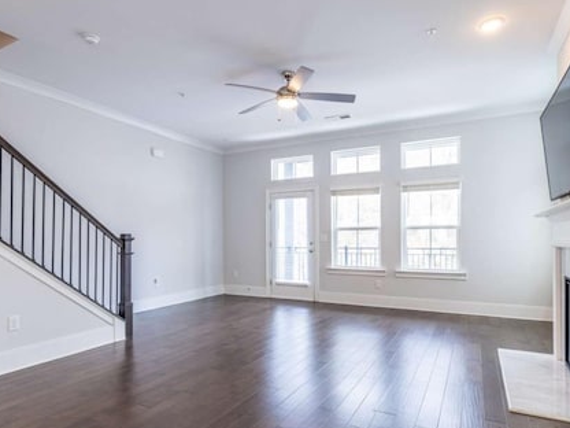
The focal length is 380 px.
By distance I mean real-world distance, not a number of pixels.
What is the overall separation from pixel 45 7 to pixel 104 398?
304 centimetres

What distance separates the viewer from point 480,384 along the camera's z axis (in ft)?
9.79

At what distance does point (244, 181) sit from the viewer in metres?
7.59

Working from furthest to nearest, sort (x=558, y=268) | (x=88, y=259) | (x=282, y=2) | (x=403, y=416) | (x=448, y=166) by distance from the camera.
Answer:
(x=448, y=166) > (x=88, y=259) > (x=558, y=268) > (x=282, y=2) > (x=403, y=416)

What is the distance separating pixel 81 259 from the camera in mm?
4879

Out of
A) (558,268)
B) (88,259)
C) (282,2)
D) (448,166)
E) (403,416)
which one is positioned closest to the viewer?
(403,416)

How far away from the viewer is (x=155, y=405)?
2585mm

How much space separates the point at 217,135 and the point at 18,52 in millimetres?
3272

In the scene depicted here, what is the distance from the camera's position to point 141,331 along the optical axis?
4.62 m

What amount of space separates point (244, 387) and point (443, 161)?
183 inches

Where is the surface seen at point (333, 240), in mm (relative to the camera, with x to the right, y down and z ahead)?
(852, 492, 6722)

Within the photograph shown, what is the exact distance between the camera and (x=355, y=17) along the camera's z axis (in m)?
3.20

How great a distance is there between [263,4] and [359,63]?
4.49 ft

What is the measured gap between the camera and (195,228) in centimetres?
701

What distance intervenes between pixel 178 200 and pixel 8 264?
347cm

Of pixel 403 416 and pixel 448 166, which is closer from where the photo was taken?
pixel 403 416

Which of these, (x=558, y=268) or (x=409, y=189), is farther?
(x=409, y=189)

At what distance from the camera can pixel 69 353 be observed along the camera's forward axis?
3.70 meters

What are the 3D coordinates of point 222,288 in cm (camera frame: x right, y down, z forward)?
(-128, 154, 764)

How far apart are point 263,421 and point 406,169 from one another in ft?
15.6

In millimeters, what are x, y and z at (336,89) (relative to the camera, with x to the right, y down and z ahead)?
(614, -1482, 4705)

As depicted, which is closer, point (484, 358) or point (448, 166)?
point (484, 358)

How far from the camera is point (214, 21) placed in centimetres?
322
